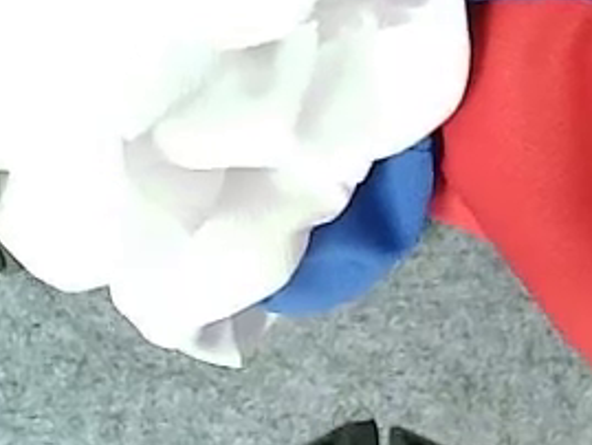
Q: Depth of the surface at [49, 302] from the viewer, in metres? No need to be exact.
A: Its depth is about 0.28 metres.
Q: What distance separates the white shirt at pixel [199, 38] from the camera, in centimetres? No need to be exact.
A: Roughly 14 centimetres.
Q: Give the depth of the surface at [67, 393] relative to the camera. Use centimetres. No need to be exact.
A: Close to 28 centimetres.
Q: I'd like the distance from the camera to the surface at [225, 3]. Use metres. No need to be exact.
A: I'd say 0.13 metres.
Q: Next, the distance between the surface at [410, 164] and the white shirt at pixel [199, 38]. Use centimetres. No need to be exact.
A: Estimated: 7 centimetres.
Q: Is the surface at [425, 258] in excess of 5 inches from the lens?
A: Yes
